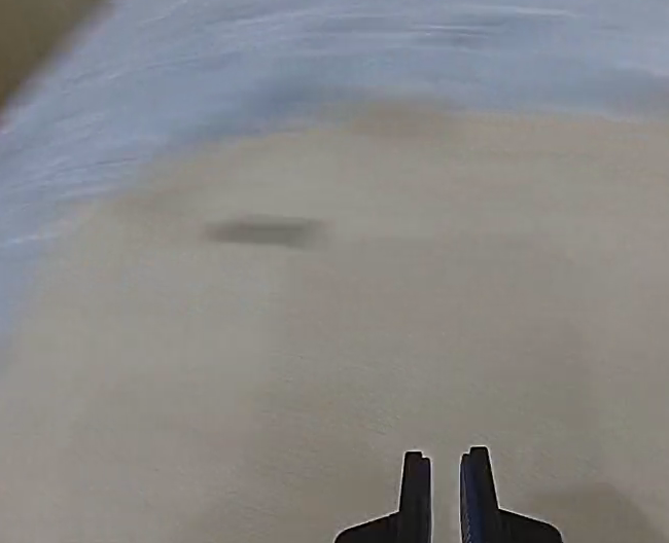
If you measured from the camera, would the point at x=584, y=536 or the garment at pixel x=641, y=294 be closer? the point at x=584, y=536
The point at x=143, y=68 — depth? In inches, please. ~18.7 in
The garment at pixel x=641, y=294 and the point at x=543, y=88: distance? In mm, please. ~137 mm
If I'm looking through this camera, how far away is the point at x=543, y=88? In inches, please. ~10.8 in
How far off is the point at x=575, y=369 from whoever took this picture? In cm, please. ~16.4 cm
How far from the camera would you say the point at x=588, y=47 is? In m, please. ~0.287 m
